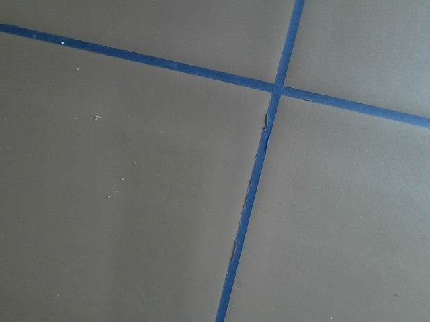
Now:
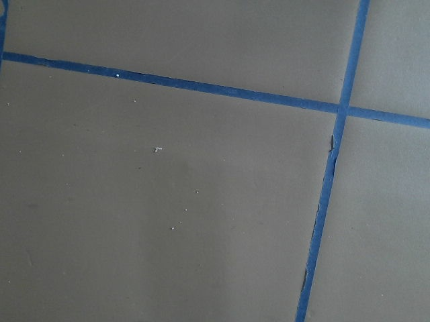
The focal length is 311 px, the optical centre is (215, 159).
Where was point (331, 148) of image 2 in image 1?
[264, 126]
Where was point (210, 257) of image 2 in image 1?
[144, 226]
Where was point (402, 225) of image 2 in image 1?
[328, 204]
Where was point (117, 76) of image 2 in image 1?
[62, 43]
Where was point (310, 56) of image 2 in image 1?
[249, 35]
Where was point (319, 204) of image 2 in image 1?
[250, 179]
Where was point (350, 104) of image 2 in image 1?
[284, 84]
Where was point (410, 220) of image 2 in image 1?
[336, 200]
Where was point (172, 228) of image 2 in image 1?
[108, 196]
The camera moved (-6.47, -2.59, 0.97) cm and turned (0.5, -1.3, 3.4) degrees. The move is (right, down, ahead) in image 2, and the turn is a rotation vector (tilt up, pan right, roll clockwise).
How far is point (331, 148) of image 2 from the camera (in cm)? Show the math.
Same point in image 1: (264, 126)
Lens distortion: small
Corrected for the turn = (264, 126) rotated by (-0.5, 1.3, -3.4) degrees = (269, 126)
Disparity in x = 269 - 331 = -62 px
Pixels from centre = 269 - 215 = 54 px
Depth = (focal length * move right - pixels from centre * move ahead) / disparity = (311 * (-6.47) - 54 * 0.97) / (-62) = (-2012.17 - 52.38) / (-62) = -2064.55 / (-62) = 33.3 cm
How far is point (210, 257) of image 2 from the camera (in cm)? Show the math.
Same point in image 1: (144, 226)
Lens distortion: small
Corrected for the turn = (144, 226) rotated by (-0.5, 1.3, -3.4) degrees = (155, 232)
Disparity in x = 155 - 210 = -55 px
Pixels from centre = 155 - 215 = -60 px
Depth = (focal length * move right - pixels from centre * move ahead) / disparity = (311 * (-6.47) - (-60) * 0.97) / (-55) = (-2012.17 - (-58.2)) / (-55) = -1953.97 / (-55) = 35.5 cm
